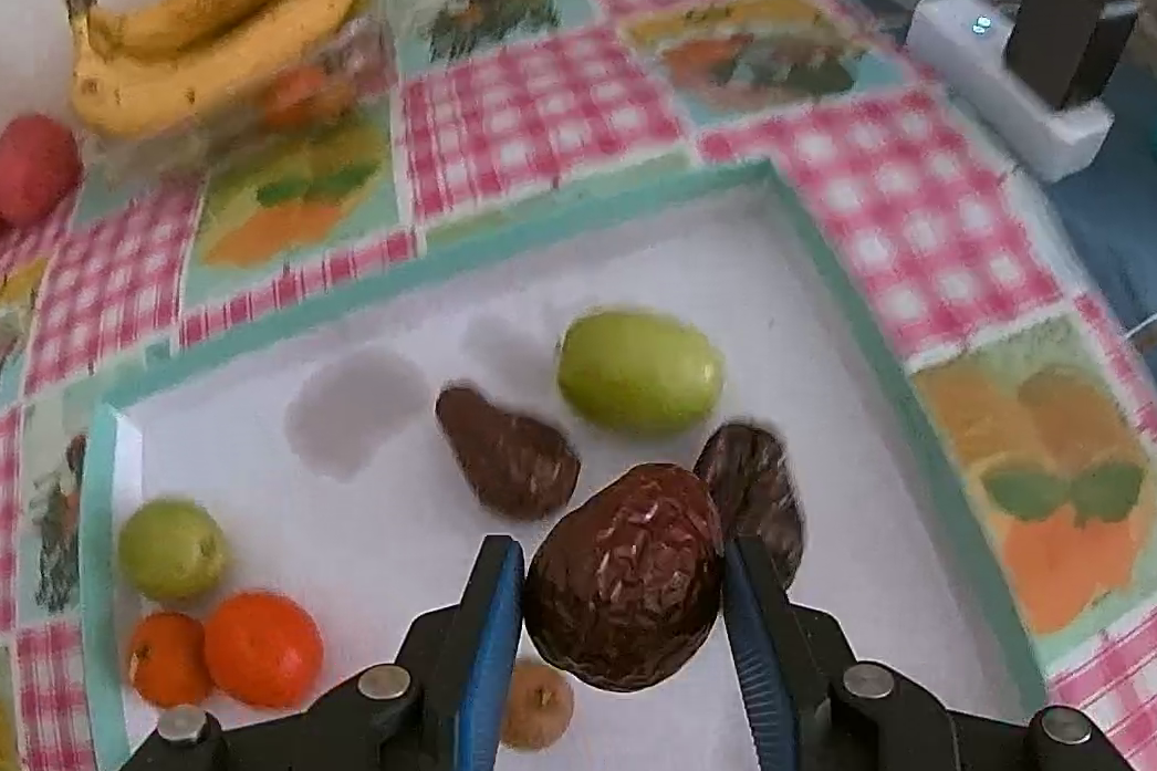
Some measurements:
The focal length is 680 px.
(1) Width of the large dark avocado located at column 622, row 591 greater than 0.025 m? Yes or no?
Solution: yes
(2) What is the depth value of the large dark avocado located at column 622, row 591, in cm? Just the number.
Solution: 11.2
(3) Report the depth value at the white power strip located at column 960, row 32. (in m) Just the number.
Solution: 0.281
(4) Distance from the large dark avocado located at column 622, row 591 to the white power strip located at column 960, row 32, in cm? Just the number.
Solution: 32.3
